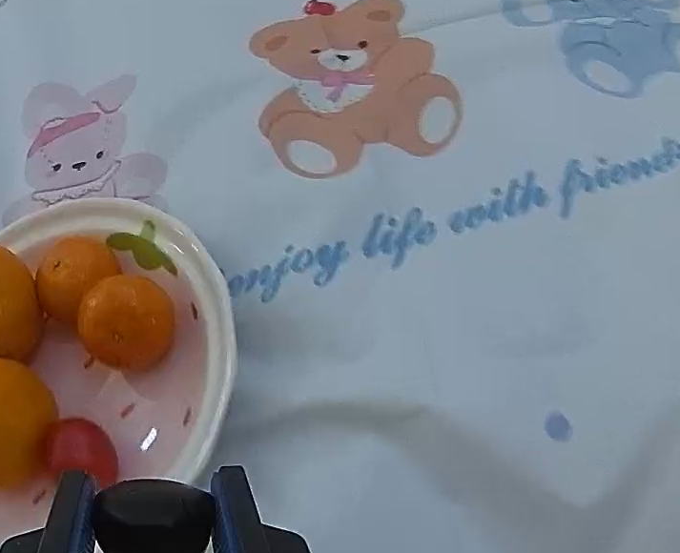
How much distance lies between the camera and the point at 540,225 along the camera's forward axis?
24.6 centimetres

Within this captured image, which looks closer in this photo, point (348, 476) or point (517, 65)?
point (348, 476)

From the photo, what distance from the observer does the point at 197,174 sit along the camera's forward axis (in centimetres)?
29.6

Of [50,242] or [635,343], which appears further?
[50,242]

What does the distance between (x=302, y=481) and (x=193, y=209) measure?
0.480 ft

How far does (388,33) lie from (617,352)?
20.8 centimetres

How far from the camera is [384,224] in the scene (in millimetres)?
261

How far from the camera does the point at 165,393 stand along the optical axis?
247mm

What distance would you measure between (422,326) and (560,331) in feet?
0.19

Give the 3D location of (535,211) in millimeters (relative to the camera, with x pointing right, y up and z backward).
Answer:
(88, 29, -249)

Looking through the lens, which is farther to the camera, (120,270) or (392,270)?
(120,270)

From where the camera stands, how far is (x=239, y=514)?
94 millimetres

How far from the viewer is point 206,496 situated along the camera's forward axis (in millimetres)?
105

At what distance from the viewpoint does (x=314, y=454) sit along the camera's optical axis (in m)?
0.22

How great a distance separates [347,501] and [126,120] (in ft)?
0.83

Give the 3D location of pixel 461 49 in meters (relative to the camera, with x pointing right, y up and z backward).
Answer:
(0.073, 0.122, -0.302)

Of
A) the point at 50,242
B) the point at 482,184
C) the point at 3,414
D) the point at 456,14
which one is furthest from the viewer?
the point at 456,14

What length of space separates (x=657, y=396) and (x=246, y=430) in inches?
6.54

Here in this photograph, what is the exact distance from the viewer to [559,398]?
0.21 metres

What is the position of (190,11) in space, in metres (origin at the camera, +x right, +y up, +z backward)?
(-0.090, 0.183, -0.364)

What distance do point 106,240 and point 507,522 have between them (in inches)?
8.96

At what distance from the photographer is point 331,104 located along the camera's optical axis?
11.81 inches

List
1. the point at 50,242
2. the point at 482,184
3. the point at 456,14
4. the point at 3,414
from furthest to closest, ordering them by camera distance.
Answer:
the point at 456,14 > the point at 50,242 > the point at 482,184 > the point at 3,414
